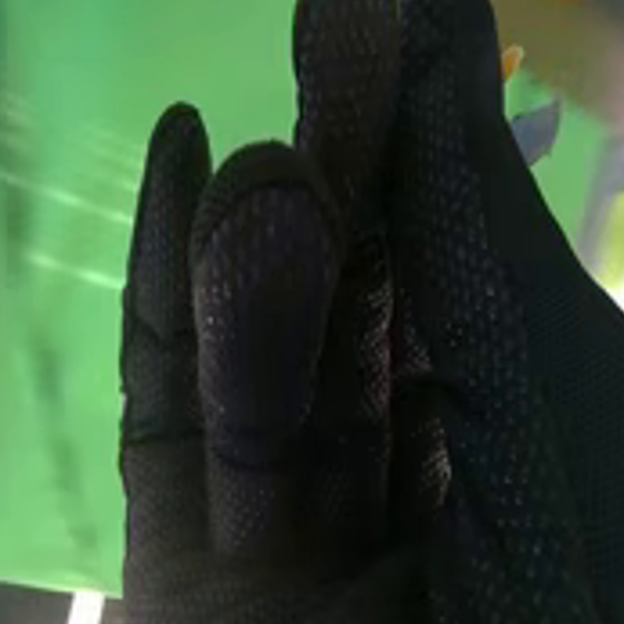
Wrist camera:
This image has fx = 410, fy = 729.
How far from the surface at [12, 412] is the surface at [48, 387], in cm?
10 cm
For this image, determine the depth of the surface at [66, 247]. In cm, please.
106 cm
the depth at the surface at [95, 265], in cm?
108 cm
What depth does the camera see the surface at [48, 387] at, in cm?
108 cm
